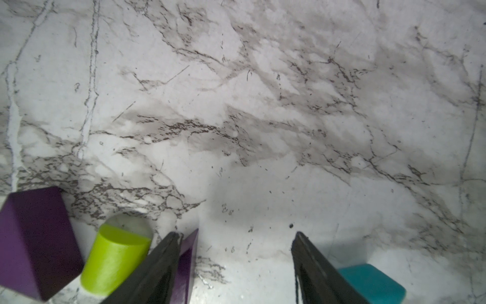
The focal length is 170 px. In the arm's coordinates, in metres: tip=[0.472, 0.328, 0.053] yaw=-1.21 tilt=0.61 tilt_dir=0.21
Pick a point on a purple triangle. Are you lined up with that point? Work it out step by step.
Purple triangle: pixel (188, 258)
Going straight down, the gripper lands at: (234, 227)
Gap right in the picture: about -0.030 m
Gap up in the picture: about -0.010 m
Picture right, in the arm's axes = (cos(yaw), sin(yaw)) = (cos(-1.21), sin(-1.21)) = (0.353, -0.936)
Picture up, in the arm's axes = (-sin(yaw), cos(yaw)) = (0.936, 0.353)
Move = gap right * picture right + gap up * picture up = -0.030 * (0.353, -0.936) + (-0.010) * (0.936, 0.353) = (-0.020, 0.025) m
New position = tip + move = (0.472, 0.328) + (-0.020, 0.025) = (0.452, 0.353) m
Distance to move = sqrt((-0.020)^2 + 0.025^2) = 0.032 m
Lined up (within 0.02 m)? 0.032 >= 0.02, so no
